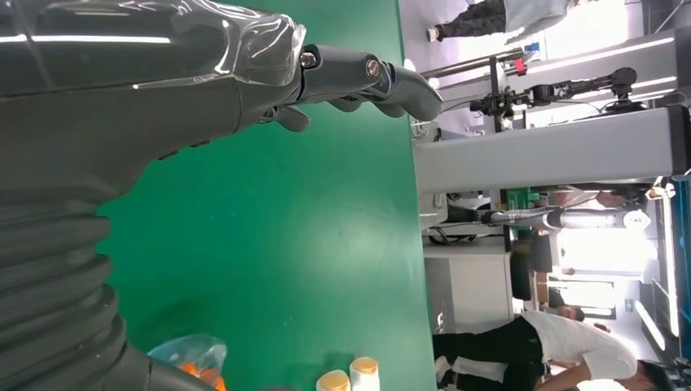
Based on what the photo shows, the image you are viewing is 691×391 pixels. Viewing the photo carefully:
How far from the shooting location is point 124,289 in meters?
0.22

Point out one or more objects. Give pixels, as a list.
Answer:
- white bottles [366, 378]
- orange bottle [191, 358]
